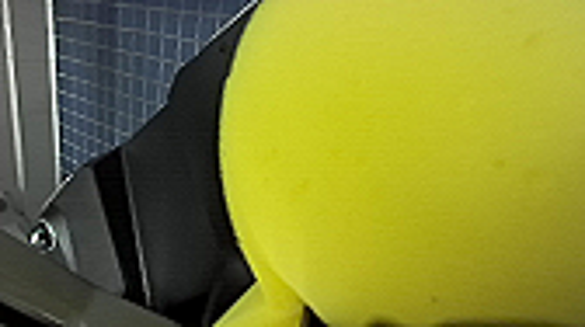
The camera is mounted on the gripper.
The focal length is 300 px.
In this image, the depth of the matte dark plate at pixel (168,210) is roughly 15.0 in.
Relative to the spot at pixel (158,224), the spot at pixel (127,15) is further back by 11.3 in.
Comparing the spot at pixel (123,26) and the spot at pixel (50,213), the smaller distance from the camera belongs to the spot at pixel (50,213).
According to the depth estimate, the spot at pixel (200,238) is 13.9 in from the camera.
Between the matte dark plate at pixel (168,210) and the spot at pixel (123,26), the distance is 21.3 in.
